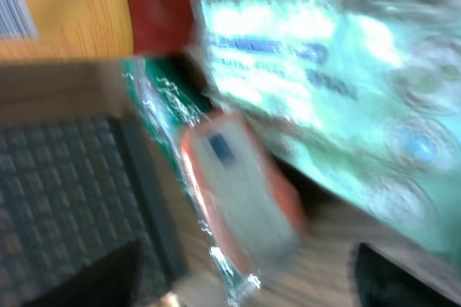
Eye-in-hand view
Tell me whether the jaws would still fall short of the barcode located at [4, 21] once pushed 6.2 cm along their axis. Write 1 for yes and 0 for no.
0

I need to point straight at the barcode located at [4, 21]. How much left/right, how much up/down? Answer in a sentence.
I'd say 9.7 cm to the left and 7.3 cm up.

